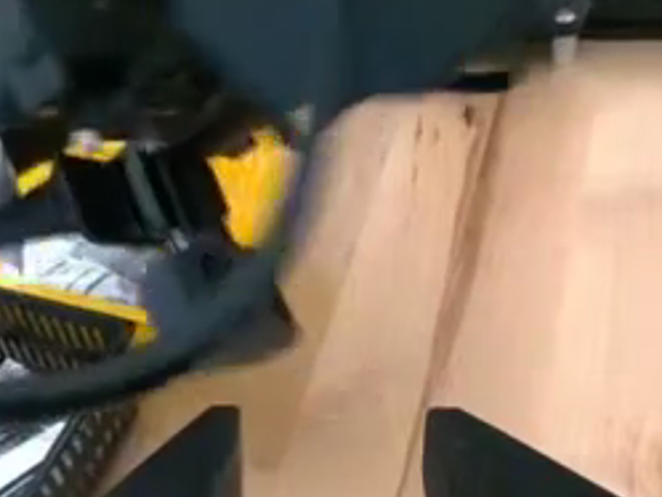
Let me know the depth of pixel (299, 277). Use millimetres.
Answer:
Approximately 387 mm
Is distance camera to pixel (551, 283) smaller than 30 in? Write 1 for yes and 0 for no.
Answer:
1
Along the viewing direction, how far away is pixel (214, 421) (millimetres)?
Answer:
Approximately 101 mm
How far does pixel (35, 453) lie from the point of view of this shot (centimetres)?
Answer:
Approximately 33.3 cm
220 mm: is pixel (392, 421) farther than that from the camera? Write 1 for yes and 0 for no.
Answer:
1
